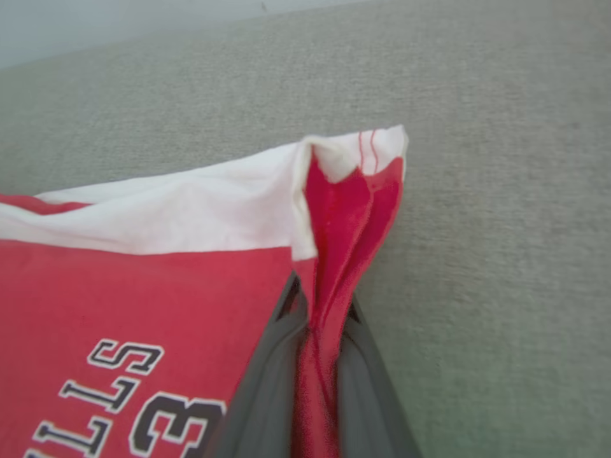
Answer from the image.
Query: Range to the shorts at pixel (106, 298), in cm? A rough figure will do.
Result: 11 centimetres
Query: Which is the far one, the spot at (202, 96) or the spot at (199, 318)?
Result: The spot at (202, 96)
Query: How far from the camera would you say the spot at (408, 294) is, in cm? A rough figure will do.
Result: 11 centimetres
Query: Depth ordering question: the spot at (132, 254) in front of the spot at (585, 328) relative to the camera?
Result: No
Query: Next, the distance between the spot at (202, 96) and the shorts at pixel (106, 298). (Unit: cm) A rough figure will do.
Result: 12 centimetres
Query: How far is the spot at (547, 334) from where the picture was taken, in cm? A rough figure will do.
Result: 9 centimetres
